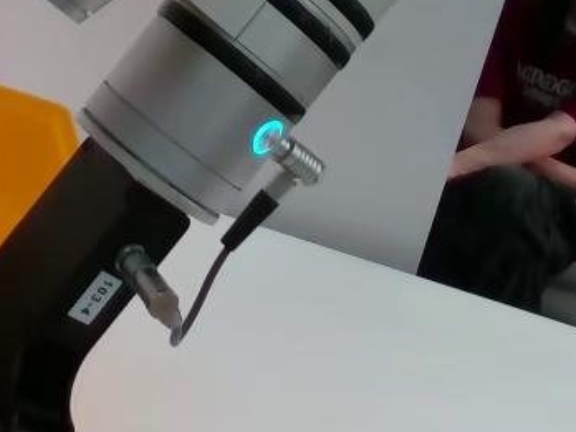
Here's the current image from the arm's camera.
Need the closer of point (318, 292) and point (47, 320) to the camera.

Point (47, 320)

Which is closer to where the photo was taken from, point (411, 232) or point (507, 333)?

Point (507, 333)

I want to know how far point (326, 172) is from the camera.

818 mm

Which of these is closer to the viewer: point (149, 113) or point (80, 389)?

Point (149, 113)

